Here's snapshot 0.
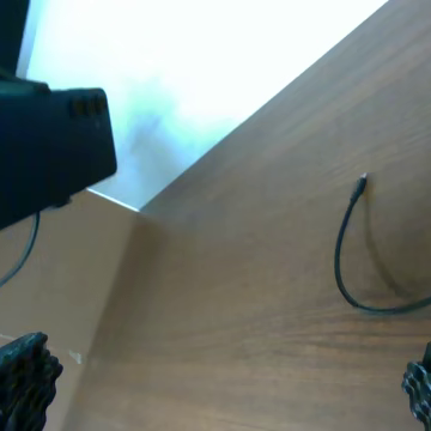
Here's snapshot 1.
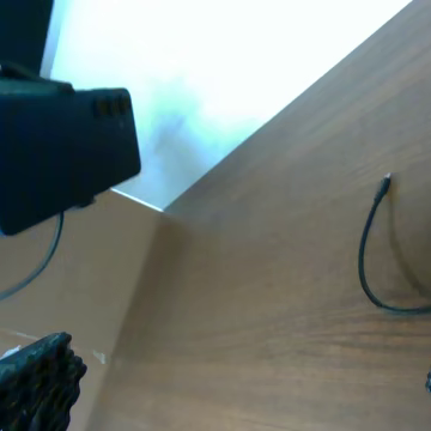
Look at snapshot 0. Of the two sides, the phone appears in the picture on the left.
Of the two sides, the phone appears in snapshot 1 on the left.
